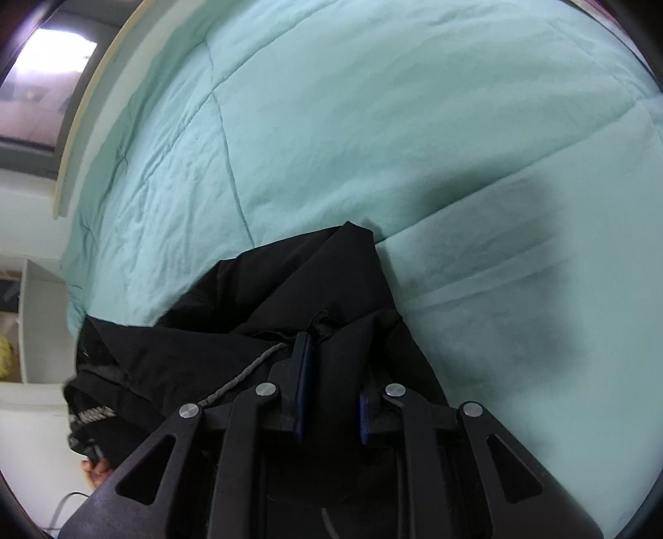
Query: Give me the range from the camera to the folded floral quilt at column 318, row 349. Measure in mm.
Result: The camera can't see the folded floral quilt from here.
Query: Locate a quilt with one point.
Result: column 373, row 125
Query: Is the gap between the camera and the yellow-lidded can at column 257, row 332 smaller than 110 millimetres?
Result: I can't answer that: there isn't a yellow-lidded can in the photo.
